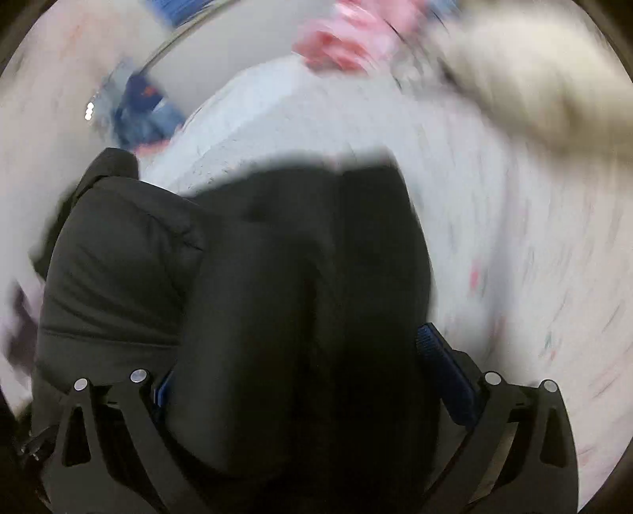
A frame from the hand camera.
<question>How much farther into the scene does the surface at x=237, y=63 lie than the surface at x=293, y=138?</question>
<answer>0.410 metres.</answer>
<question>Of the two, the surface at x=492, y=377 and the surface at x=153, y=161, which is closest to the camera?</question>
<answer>The surface at x=492, y=377.</answer>
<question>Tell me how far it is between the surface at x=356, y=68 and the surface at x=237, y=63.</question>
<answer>0.683 metres.</answer>
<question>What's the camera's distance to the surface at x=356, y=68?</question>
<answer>0.446 metres.</answer>
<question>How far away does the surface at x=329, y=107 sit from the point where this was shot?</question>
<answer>0.379 metres.</answer>
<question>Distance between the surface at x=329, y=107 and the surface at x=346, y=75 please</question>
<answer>0.174 metres.</answer>
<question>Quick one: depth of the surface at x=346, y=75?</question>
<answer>0.446 metres.</answer>
